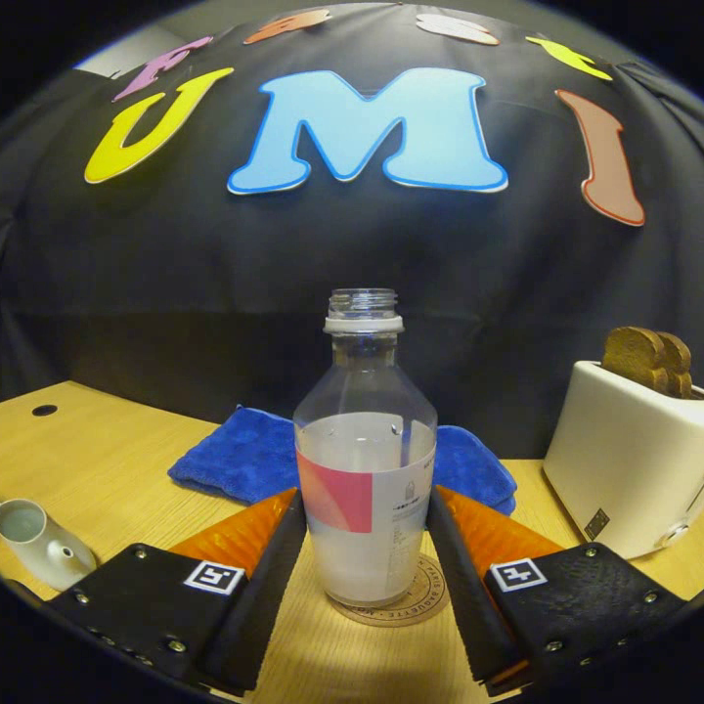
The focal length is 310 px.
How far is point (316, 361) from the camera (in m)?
0.37
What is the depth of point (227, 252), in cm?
34.2
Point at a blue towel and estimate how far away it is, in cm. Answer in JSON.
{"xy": [238, 465], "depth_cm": 28.0}
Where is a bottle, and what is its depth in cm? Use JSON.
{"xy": [364, 418], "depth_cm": 10.3}
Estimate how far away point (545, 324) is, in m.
0.34
